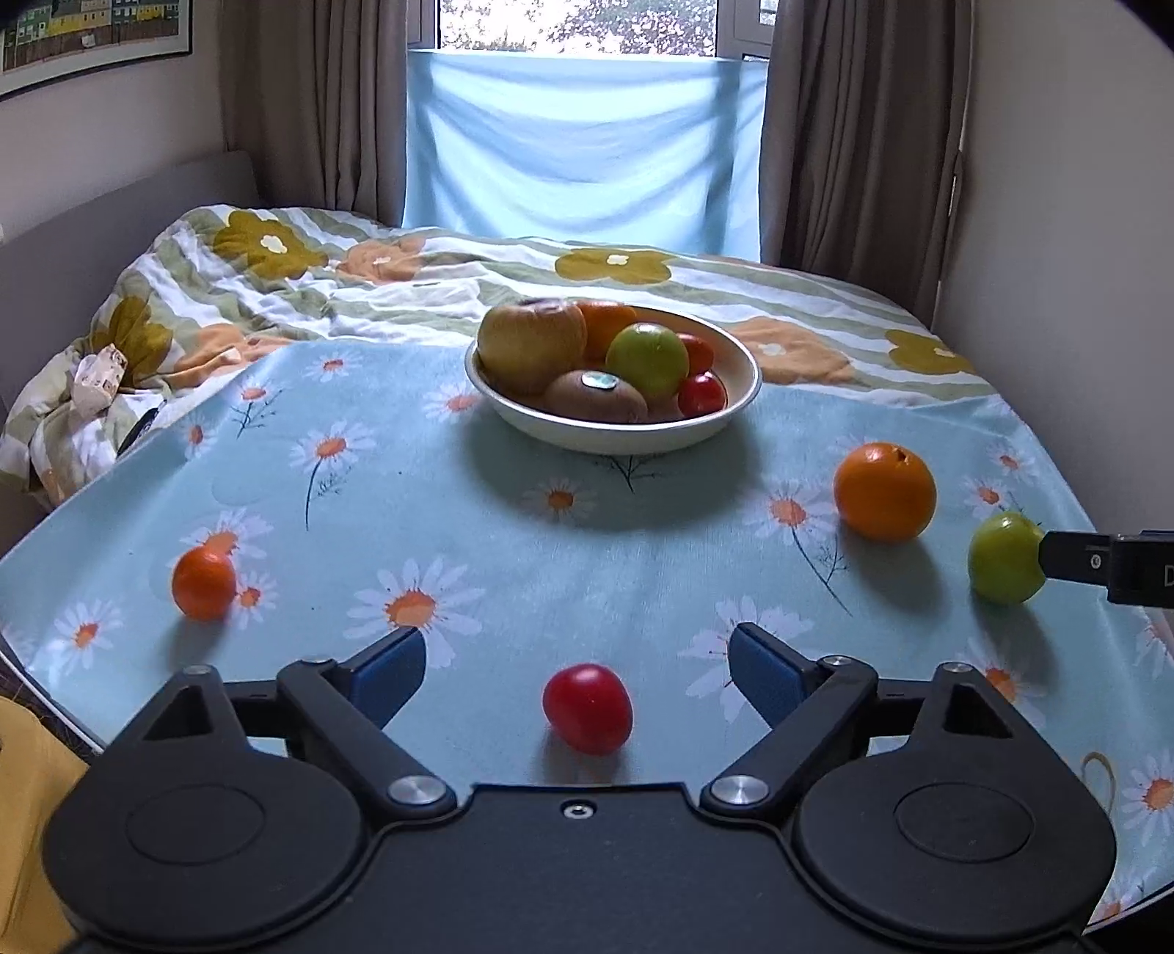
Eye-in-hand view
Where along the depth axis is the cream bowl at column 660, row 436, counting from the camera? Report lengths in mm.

Somewhere near 297 mm.

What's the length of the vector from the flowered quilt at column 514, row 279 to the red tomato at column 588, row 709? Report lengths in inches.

About 42.3 in apart.

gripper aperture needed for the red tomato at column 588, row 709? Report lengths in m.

0.031 m

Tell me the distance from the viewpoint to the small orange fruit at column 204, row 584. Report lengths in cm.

The depth is 21.4 cm.

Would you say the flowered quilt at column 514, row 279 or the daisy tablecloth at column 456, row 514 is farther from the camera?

The flowered quilt, it's more distant.

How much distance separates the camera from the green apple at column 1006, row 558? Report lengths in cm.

Its depth is about 22.2 cm.

